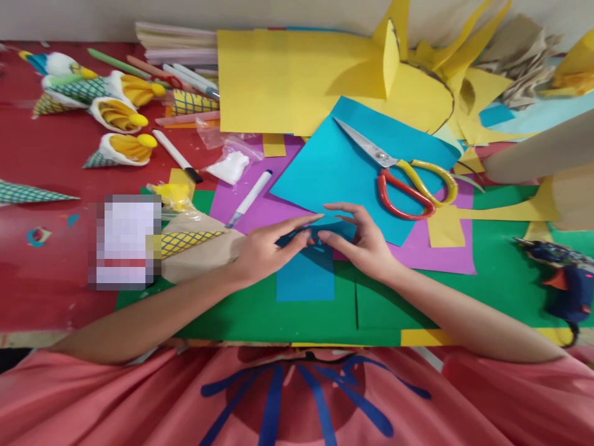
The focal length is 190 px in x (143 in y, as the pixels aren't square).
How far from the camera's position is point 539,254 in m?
0.256

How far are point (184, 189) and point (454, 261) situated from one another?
393 millimetres

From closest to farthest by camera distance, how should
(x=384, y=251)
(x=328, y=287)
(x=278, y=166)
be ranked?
(x=384, y=251), (x=328, y=287), (x=278, y=166)

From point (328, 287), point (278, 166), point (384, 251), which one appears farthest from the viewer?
point (278, 166)

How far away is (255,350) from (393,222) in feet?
0.958

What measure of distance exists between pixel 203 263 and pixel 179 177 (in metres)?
0.169

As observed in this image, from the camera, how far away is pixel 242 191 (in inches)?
11.24

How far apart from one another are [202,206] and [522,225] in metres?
0.468

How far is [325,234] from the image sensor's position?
0.216 metres

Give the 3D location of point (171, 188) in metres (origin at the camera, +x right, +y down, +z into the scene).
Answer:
(-0.167, -0.061, 0.262)

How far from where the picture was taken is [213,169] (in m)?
0.269

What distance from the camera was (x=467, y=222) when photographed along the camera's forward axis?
27.5cm

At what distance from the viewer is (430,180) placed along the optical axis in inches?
11.17

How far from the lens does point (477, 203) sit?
28.1 centimetres

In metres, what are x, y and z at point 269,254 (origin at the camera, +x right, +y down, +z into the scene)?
(-0.029, 0.045, 0.205)

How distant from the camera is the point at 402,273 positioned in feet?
0.709

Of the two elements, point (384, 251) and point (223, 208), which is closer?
point (384, 251)

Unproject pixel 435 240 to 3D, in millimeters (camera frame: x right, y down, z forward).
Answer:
(197, 33, 270)

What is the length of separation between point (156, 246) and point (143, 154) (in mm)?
171

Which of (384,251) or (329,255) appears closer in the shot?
(384,251)

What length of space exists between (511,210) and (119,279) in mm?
555

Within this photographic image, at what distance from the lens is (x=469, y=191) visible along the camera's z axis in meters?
0.285
